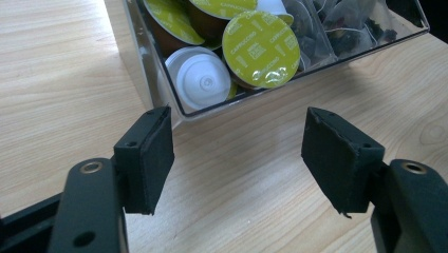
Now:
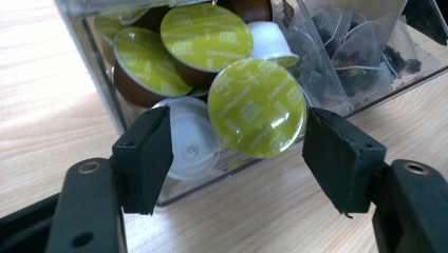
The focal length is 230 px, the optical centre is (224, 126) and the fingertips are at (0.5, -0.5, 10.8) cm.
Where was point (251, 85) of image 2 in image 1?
[257, 31]
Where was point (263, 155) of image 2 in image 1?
[266, 86]
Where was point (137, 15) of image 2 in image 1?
out of view
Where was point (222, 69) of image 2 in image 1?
[233, 17]
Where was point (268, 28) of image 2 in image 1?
out of view
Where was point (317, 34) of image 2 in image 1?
[311, 2]
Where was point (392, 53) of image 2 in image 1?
[373, 24]
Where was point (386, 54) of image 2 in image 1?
[367, 24]
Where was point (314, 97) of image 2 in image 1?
[306, 56]
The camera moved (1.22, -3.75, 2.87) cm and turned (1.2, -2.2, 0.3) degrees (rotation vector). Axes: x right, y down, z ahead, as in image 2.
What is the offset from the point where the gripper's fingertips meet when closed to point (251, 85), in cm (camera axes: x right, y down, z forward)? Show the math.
In image 1: (257, 31)
Lens distortion: small
Corrected for the turn = (257, 31) rotated by (-1.2, 2.2, -0.3) degrees = (265, 36)
Disparity in y = 36 - 85 = -49 px
Pixels from centre = 36 - 126 = -90 px
Depth = (focal length · move down - pixels from centre · move ahead) / disparity = (230 · (-3.75) - (-90) · 2.87) / (-49) = (-862.5 - (-258.3)) / (-49) = -604.2 / (-49) = 12.3 cm
Right of the camera = (x - centre x) · depth / focal length = (251 - 224) · 12.3 / 230 = 1.4 cm
Down from the camera = (y - centre y) · depth / focal length = (85 - 126) · 12.3 / 230 = -2.2 cm
Offset = (right, down, depth) - fingertips = (1.4, -2.2, 12.3) - (0.5, -0.5, 10.8) = (0.9, -1.7, 1.5) cm
Between the fingers? no
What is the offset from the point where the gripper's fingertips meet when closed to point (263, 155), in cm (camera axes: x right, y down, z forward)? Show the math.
In image 1: (266, 86)
Lens distortion: small
Corrected for the turn = (266, 86) rotated by (-1.2, 2.2, -0.3) degrees = (275, 90)
Disparity in y = 90 - 155 = -65 px
Pixels from centre = 90 - 126 = -36 px
Depth = (focal length · move down - pixels from centre · move ahead) / disparity = (230 · (-3.75) - (-36) · 2.87) / (-65) = (-862.5 - (-103.32)) / (-65) = -759.18 / (-65) = 11.7 cm
Right of the camera = (x - centre x) · depth / focal length = (263 - 224) · 11.7 / 230 = 2.0 cm
Down from the camera = (y - centre y) · depth / focal length = (155 - 126) · 11.7 / 230 = 1.5 cm
Offset = (right, down, depth) - fingertips = (2.0, 1.5, 11.7) - (0.5, -0.5, 10.8) = (1.5, 2.0, 0.9) cm
Between the fingers? no
